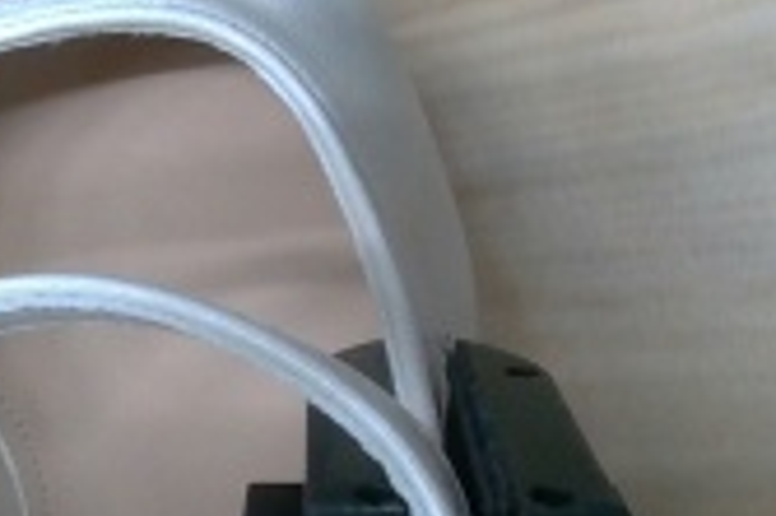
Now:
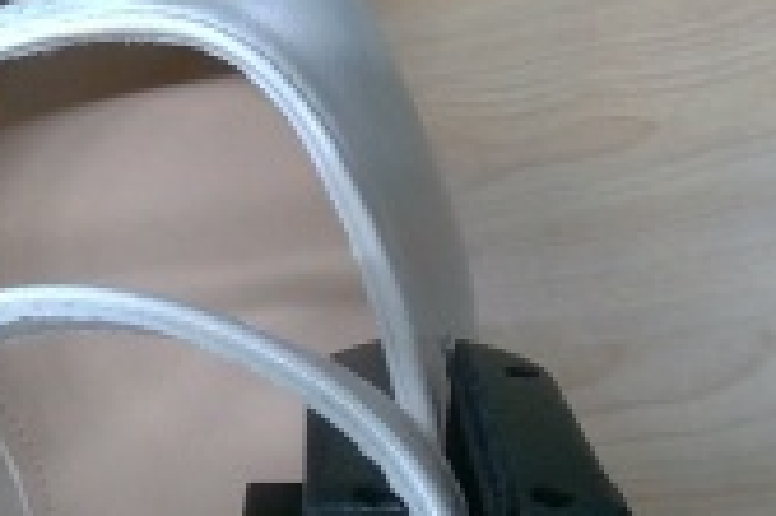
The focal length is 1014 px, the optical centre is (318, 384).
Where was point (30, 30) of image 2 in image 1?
moved
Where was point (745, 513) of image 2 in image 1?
[737, 115]
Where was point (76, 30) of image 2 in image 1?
moved
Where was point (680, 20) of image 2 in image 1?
out of view
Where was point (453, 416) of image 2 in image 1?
on the gripper
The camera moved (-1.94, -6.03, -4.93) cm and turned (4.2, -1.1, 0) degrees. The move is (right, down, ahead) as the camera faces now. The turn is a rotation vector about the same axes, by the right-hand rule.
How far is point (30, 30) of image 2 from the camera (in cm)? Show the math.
In image 1: it moved, so can't triangulate
Depth ≈ 10.7 cm
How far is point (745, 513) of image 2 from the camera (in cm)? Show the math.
In image 1: (737, 115)
Lens distortion: small
Without the rotation = (737, 115) rotated by (-4.2, 1.1, 0) degrees = (753, 191)
Disparity in y = 191 - 513 = -322 px
Pixels from centre = 191 - 384 = -193 px
Depth = (focal length × move down - pixels from centre × move ahead) / disparity = (1014 × (-6.03) - (-193) × (-4.93)) / (-322) = (-6114.42 - 951.49) / (-322) = -7065.91 / (-322) = 21.9 cm
